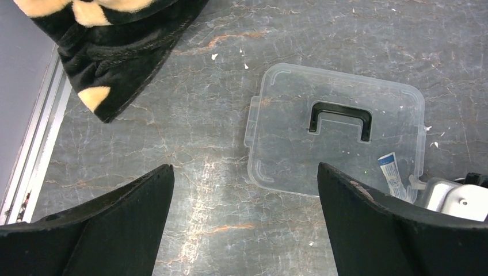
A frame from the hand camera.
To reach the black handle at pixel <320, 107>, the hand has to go right.
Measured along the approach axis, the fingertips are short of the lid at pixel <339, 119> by 14.2 cm.
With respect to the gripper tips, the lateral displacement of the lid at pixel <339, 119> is 12.1 cm to the right.
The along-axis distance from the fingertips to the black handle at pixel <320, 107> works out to 15.3 cm.
